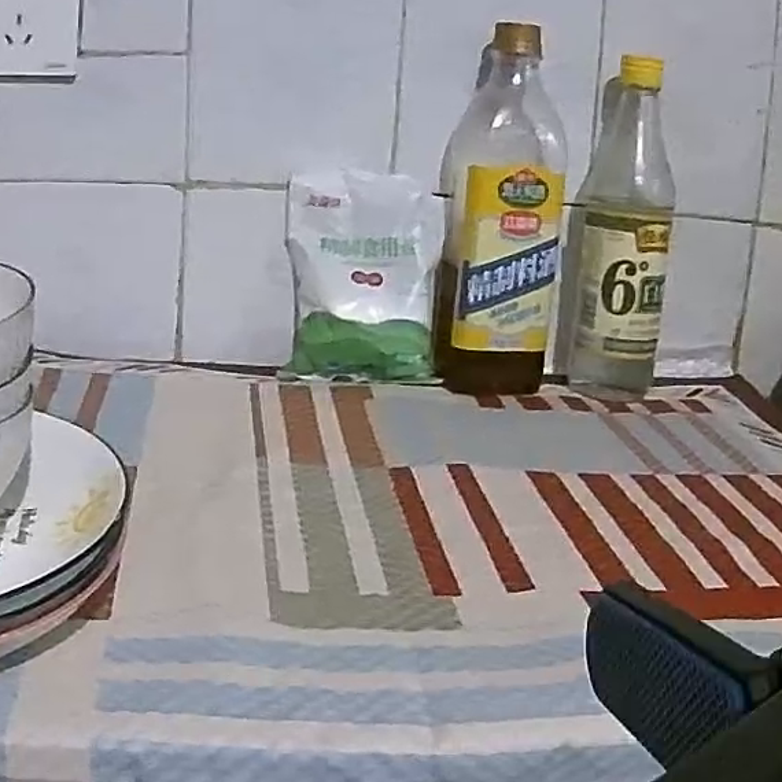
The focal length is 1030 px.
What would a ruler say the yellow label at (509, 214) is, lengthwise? 12.8 cm.
